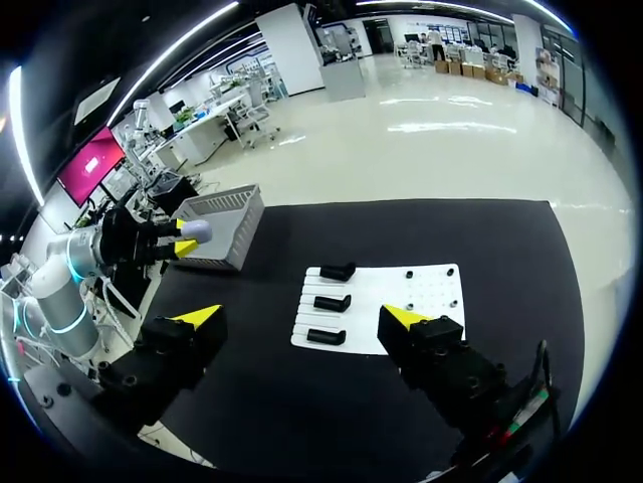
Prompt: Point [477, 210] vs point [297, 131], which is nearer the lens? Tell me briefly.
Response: Point [477, 210] is the nearer one.

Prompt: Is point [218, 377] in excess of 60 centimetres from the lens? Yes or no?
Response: No.

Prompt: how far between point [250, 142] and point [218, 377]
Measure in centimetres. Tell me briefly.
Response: I get 321.2 centimetres.

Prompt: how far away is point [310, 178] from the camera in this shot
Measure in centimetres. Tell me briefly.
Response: Roughly 195.5 centimetres from the viewpoint.

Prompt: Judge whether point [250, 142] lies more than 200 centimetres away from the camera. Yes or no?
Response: Yes.

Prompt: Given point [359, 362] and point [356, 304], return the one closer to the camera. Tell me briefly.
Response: Point [359, 362] is closer to the camera.

